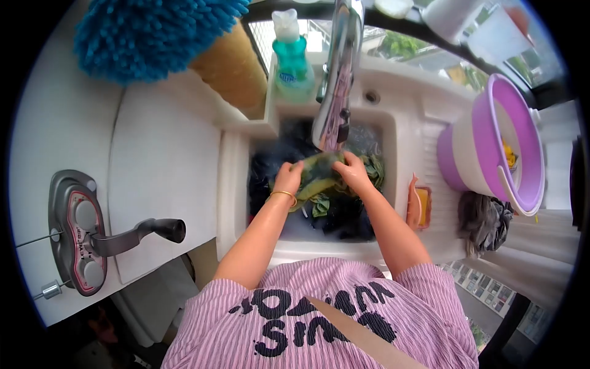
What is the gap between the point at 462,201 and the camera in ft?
1.494

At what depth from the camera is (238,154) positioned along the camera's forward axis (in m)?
0.523

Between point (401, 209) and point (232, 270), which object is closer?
point (232, 270)

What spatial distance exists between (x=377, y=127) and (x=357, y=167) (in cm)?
19.7

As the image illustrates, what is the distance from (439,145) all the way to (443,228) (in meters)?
0.273

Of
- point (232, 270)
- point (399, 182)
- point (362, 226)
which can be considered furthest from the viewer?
point (362, 226)

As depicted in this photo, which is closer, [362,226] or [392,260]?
[392,260]

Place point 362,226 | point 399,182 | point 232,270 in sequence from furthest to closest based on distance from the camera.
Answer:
point 362,226 > point 399,182 > point 232,270

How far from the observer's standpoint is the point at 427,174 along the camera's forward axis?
495 millimetres

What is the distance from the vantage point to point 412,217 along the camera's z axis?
1.501 feet

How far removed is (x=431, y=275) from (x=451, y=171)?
1.141 feet

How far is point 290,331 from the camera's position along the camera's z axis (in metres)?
0.185

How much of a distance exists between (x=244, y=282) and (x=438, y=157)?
2.118 ft

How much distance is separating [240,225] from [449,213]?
68.8cm

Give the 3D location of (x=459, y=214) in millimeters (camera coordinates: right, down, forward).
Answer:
(556, 102, 463)

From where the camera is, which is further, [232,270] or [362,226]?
[362,226]

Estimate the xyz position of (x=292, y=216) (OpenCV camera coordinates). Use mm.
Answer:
(-16, 100, 589)

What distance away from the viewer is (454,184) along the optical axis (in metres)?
0.429

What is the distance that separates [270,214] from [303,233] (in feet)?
0.668

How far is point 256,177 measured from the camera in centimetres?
56.8

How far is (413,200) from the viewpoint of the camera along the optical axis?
0.460m

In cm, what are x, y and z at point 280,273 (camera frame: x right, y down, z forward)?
(-4.2, 21.9, 42.6)

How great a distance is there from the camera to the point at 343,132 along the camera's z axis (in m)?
0.223
